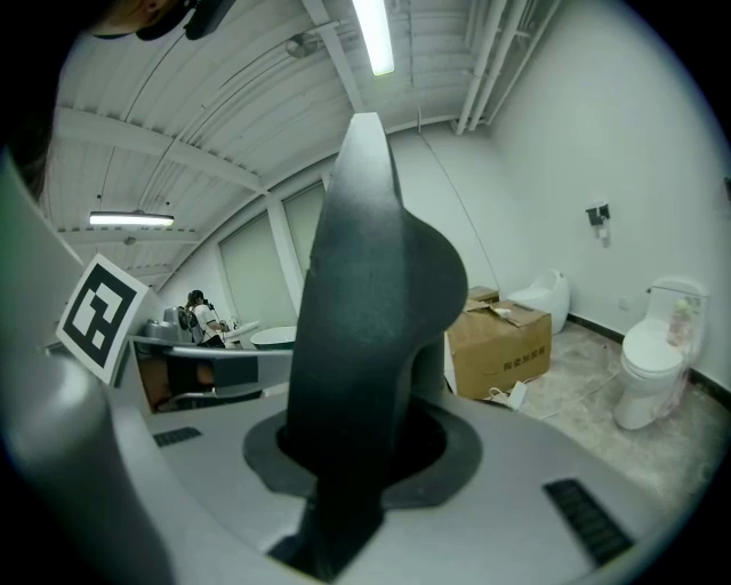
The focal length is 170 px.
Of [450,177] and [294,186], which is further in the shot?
[294,186]

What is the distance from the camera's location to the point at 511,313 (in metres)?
1.044

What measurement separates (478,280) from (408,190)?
1.386m

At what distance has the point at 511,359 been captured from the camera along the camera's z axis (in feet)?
2.867

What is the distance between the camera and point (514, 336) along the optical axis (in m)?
0.856

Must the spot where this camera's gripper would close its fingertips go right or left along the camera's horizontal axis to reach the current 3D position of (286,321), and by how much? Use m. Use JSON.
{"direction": "left", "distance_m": 1.310}

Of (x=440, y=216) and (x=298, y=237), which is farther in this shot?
(x=298, y=237)

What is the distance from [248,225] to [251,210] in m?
0.319

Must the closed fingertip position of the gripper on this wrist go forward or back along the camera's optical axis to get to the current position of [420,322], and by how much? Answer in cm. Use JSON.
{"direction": "back", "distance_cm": 5.0}

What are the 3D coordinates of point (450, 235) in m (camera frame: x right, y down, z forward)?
(0.990, -0.695, 1.864)

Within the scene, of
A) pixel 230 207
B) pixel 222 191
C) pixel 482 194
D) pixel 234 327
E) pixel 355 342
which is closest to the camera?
pixel 355 342

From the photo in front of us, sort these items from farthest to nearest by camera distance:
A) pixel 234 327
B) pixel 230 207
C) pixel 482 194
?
pixel 234 327 → pixel 230 207 → pixel 482 194

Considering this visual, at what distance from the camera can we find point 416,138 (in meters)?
1.761

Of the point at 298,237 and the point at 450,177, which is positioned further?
the point at 298,237

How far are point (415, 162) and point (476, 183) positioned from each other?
80.6 centimetres

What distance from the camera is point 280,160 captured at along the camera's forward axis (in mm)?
1865

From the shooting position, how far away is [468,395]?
958 mm

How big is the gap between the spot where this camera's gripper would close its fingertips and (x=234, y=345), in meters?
3.185

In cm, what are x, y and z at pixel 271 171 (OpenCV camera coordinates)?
(-138.4, -177.8, 199.5)

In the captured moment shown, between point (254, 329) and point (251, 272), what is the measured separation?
98.9cm

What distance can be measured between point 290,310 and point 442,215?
8.299 ft

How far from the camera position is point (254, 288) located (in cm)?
270.6

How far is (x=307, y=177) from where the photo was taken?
6.955 feet

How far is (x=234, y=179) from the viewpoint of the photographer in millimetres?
1649

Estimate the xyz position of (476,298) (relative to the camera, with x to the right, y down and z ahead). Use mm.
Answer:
(1010, 38, 1428)

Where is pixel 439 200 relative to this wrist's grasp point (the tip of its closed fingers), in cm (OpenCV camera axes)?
(87.4, -118.4, 172.4)

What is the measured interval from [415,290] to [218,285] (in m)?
3.900
